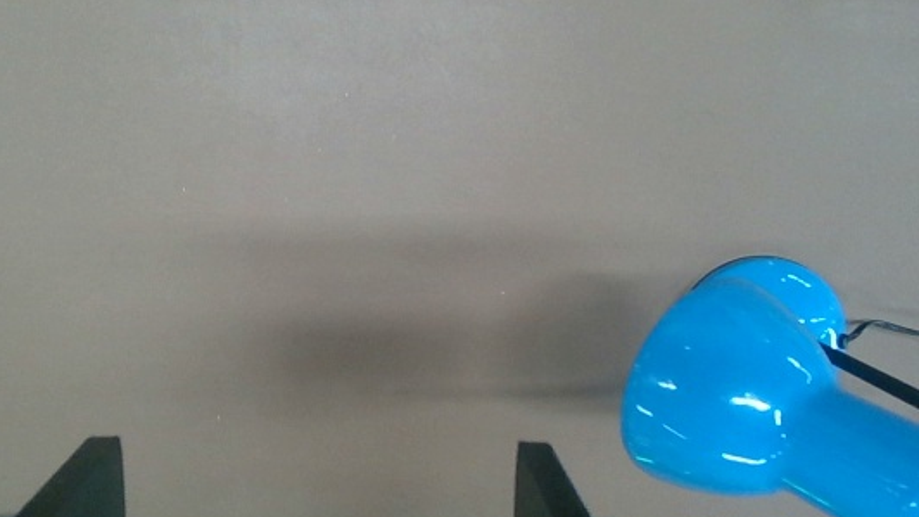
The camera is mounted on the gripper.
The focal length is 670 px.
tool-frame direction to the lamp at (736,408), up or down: Down
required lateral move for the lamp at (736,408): Right
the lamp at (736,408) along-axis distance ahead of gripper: 5 inches
